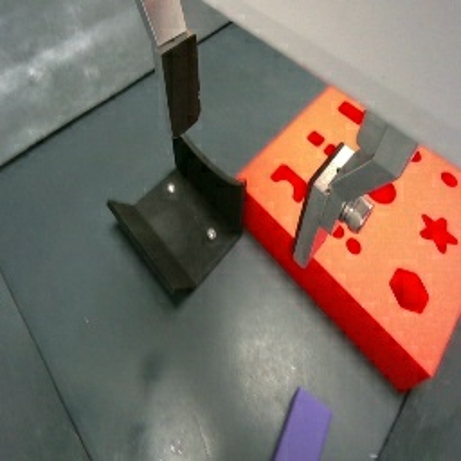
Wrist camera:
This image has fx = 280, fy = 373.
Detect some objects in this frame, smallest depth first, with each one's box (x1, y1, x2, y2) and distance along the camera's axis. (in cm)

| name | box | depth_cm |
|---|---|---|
| purple block | [274, 387, 331, 461] | 23.9 |
| red shape sorter box | [240, 88, 461, 391] | 27.7 |
| black metal bracket | [108, 137, 245, 294] | 34.5 |

